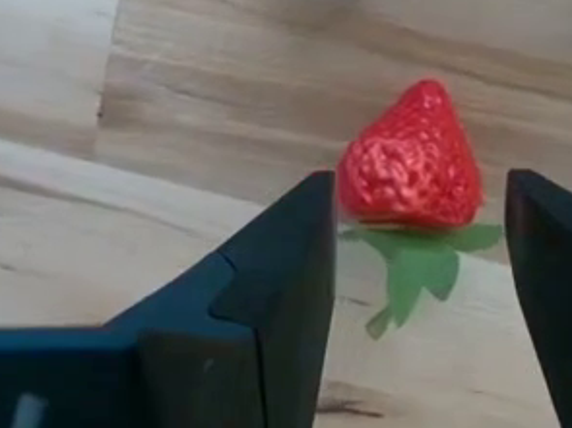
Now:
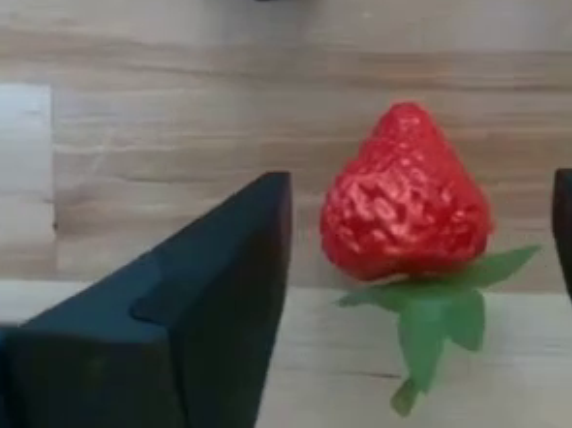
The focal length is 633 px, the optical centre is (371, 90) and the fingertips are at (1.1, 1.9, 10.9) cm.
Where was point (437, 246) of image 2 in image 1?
[435, 211]
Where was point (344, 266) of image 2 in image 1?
[353, 209]
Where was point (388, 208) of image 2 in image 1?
[402, 171]
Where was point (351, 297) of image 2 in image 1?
[352, 233]
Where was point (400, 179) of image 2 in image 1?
[417, 150]
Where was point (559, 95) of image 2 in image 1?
[560, 103]
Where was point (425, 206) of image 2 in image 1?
[433, 176]
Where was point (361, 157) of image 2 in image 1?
[385, 121]
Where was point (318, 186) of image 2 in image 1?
[340, 134]
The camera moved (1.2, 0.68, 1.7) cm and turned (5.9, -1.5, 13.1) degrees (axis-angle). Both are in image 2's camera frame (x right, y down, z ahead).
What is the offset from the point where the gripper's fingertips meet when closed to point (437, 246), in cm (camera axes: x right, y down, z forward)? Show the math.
In image 1: (435, 211)
Lens distortion: small
Without the rotation = (435, 211) rotated by (-5.9, 1.5, -13.1) degrees = (487, 260)
Shift in x = 487 - 437 = 50 px
Pixels from centre = 487 - 371 = 116 px
Depth = (focal length · move right - pixels from centre · move ahead) / shift = (633 · 1.2 - 116 · 1.7) / 50 = (759.6 - 197.2) / 50 = 562.4 / 50 = 11.2 cm
Right of the camera = (x - centre x) · depth / focal length = (437 - 371) · 11.2 / 633 = 1.2 cm
Down from the camera = (y - centre y) · depth / focal length = (246 - 90) · 11.2 / 633 = 2.8 cm
Offset = (right, down, depth) - fingertips = (1.2, 2.8, 11.2) - (1.1, 1.9, 10.9) = (0.1, 0.9, 0.3) cm
Between the fingers? maybe
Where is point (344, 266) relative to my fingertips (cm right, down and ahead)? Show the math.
In image 1: (353, 209)
Lens distortion: small
Without the rotation = (353, 209) rotated by (-5.9, 1.5, -13.1) degrees = (405, 277)
Shift in x = 405 - 344 = 61 px
Pixels from centre = 405 - 371 = 34 px
Depth = (focal length · move right - pixels from centre · move ahead) / shift = (633 · 1.2 - 34 · 1.7) / 61 = (759.6 - 57.8) / 61 = 701.8 / 61 = 11.5 cm
Right of the camera = (x - centre x) · depth / focal length = (344 - 371) · 11.5 / 633 = -0.5 cm
Down from the camera = (y - centre y) · depth / focal length = (266 - 90) · 11.5 / 633 = 3.2 cm
Offset = (right, down, depth) - fingertips = (-0.5, 3.2, 11.5) - (1.1, 1.9, 10.9) = (-1.6, 1.3, 0.6) cm
Between the fingers? maybe
